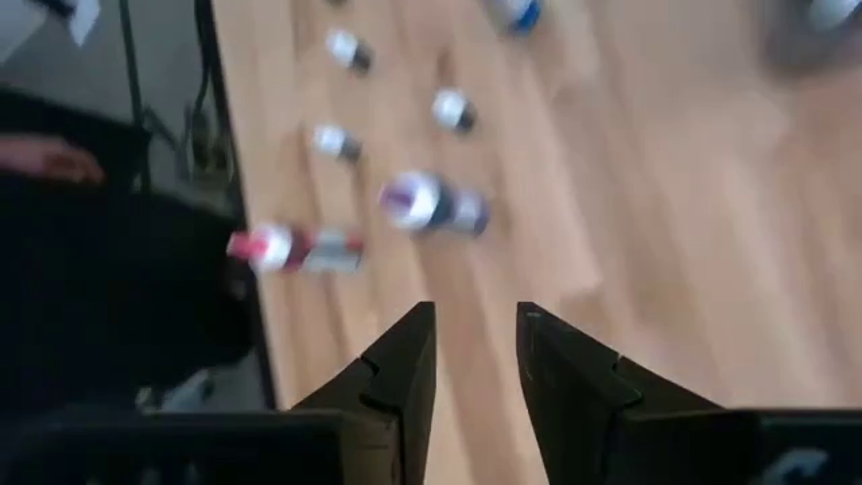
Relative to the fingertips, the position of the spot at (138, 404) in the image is lower.
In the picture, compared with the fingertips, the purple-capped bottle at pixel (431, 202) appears higher.
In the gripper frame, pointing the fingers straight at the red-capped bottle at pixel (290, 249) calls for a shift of 116 mm left and 57 mm down.
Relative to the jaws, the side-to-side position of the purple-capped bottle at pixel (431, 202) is 15 mm left.
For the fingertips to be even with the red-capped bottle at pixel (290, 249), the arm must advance 191 mm.
